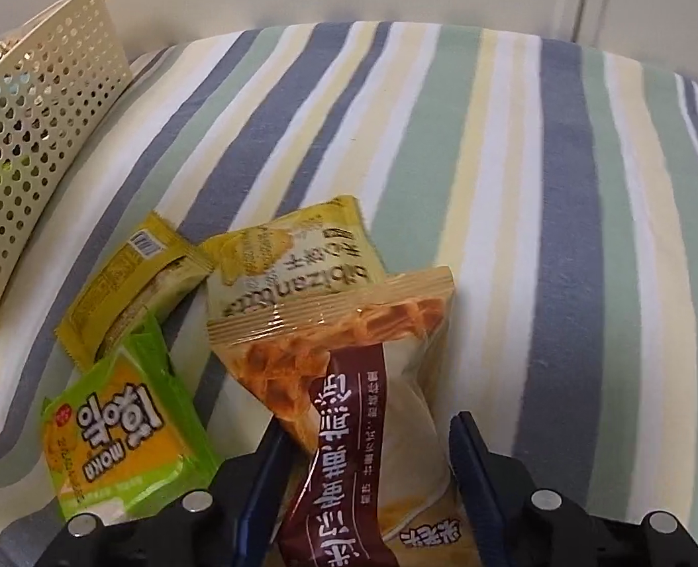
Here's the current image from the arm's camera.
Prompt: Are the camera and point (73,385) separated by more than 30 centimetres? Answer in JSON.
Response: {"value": false}

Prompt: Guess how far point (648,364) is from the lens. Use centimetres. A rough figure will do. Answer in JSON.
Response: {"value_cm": 13}

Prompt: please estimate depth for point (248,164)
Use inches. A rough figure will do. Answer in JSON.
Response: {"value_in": 8}

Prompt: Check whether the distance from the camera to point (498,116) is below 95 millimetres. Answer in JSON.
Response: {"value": false}

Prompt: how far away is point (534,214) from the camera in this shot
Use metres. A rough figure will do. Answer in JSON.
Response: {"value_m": 0.17}

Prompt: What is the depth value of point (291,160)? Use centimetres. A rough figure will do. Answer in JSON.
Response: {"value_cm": 20}

